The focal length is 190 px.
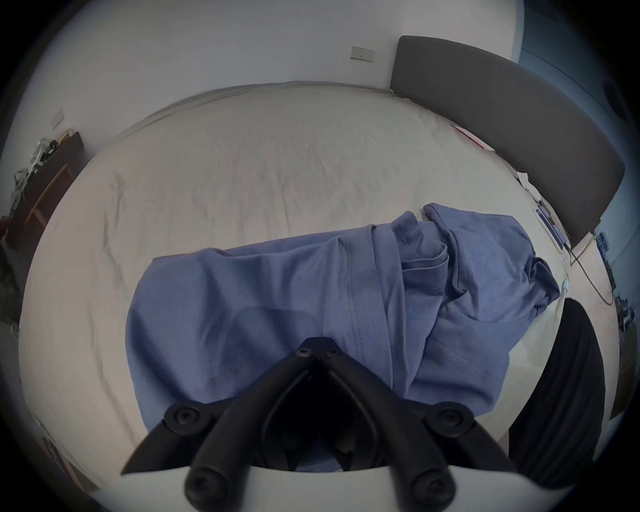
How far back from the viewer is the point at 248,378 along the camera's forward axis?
0.342 ft

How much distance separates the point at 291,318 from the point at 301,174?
0.18 meters

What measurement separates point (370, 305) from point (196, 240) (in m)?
0.17

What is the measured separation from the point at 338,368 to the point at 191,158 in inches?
14.55

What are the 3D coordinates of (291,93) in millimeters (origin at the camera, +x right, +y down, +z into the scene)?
(-119, -671, 579)

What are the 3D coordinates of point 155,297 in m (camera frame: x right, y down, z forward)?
(-0.136, 0.033, 0.115)

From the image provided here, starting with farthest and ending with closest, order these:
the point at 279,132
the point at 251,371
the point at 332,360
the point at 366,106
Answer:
the point at 366,106 > the point at 279,132 > the point at 251,371 > the point at 332,360

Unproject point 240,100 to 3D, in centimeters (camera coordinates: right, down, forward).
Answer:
(-30.6, -60.2, 52.0)

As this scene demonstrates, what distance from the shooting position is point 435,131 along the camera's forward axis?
461 millimetres

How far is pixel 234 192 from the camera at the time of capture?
20.2 centimetres

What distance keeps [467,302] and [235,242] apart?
0.712 ft

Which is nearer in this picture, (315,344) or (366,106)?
(315,344)

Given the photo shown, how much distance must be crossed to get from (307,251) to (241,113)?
1.704 feet

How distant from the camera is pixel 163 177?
0.728 feet

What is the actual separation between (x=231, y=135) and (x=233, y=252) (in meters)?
0.30

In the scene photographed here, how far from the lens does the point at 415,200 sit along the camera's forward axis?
0.730 ft

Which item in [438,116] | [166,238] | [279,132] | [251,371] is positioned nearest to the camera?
[251,371]

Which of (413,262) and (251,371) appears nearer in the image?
(251,371)

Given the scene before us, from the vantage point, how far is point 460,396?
100 millimetres

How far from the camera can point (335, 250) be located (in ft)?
0.44

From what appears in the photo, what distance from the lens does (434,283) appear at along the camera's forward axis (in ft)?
0.45

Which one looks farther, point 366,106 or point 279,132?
point 366,106

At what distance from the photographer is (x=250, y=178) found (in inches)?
8.62
